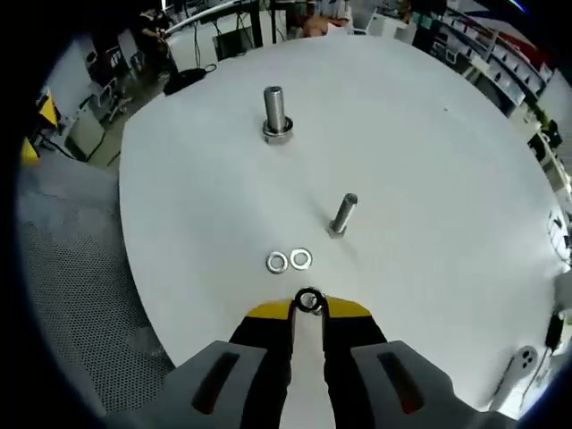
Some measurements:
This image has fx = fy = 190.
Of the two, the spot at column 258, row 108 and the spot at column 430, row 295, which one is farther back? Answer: The spot at column 258, row 108
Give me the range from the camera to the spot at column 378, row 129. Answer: Approximately 0.219 m
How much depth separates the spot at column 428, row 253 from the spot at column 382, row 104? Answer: Approximately 0.090 m
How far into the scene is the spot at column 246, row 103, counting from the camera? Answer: Approximately 0.245 m
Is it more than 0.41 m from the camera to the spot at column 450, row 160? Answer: No
